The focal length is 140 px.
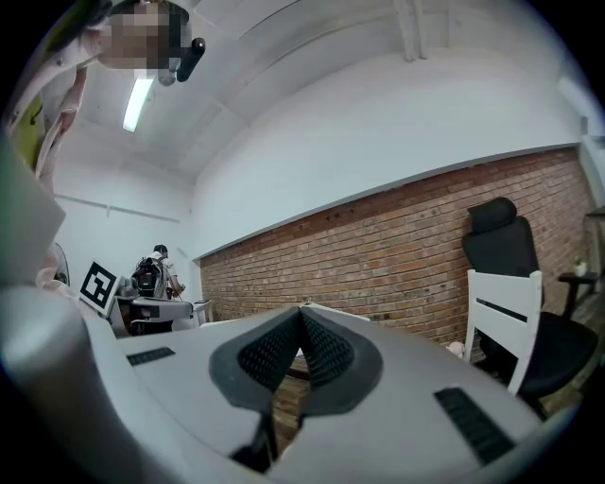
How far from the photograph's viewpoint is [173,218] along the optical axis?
1.96 meters

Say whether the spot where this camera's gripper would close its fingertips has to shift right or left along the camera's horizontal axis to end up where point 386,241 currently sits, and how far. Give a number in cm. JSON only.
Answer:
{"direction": "right", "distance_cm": 54.5}

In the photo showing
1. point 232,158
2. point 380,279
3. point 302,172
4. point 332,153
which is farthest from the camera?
point 232,158

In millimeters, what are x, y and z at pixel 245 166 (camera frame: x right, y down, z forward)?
(-698, -851, 1521)

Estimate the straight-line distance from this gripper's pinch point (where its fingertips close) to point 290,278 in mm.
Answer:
1117

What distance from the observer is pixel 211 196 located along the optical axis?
1.89 m

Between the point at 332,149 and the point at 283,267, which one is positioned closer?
the point at 332,149

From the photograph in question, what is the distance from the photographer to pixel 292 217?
1116mm

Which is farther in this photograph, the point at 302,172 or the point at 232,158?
the point at 232,158

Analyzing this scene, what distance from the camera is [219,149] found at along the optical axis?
6.540ft

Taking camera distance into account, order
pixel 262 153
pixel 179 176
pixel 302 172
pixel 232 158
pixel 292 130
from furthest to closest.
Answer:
1. pixel 179 176
2. pixel 232 158
3. pixel 262 153
4. pixel 292 130
5. pixel 302 172

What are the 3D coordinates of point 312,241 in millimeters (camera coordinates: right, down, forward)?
(67, 26, 1124)

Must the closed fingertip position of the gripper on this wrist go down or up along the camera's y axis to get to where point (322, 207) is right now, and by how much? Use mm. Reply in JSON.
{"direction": "up", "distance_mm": 274}

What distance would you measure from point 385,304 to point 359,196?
738 mm

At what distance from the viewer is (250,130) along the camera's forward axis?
1.64m

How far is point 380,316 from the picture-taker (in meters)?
0.80

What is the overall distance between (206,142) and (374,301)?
302.6cm

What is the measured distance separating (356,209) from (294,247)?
58.6cm

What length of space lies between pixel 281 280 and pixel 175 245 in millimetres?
2065

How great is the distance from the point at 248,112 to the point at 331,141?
148.8cm

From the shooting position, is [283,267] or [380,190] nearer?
[380,190]

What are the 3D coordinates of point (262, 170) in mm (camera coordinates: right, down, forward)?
(-427, -694, 1348)

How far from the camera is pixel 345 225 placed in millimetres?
1008

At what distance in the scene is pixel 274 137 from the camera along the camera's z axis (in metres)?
1.34

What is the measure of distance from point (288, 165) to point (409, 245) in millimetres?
1128

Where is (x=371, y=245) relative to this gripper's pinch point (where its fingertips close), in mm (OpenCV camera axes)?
(457, -5, 795)

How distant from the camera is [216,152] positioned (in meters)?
2.03
